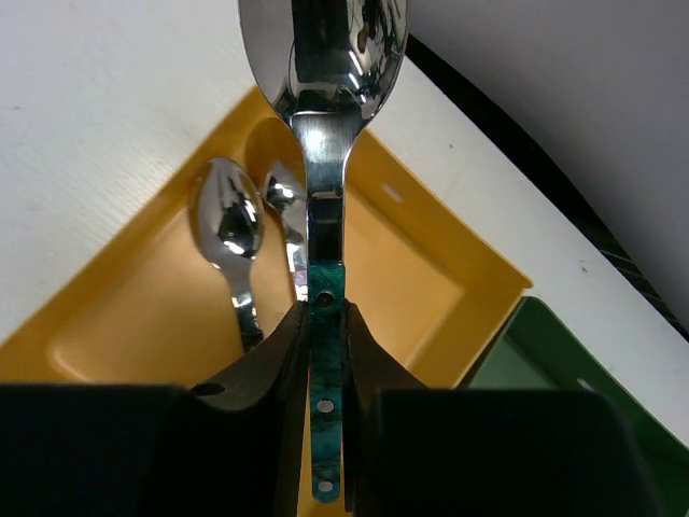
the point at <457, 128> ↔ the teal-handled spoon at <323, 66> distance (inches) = 8.8
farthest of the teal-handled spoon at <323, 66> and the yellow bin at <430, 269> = yellow bin
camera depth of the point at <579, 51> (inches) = 9.5
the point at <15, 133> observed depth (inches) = 8.7
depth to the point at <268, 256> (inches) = 10.1
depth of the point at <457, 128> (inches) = 12.0
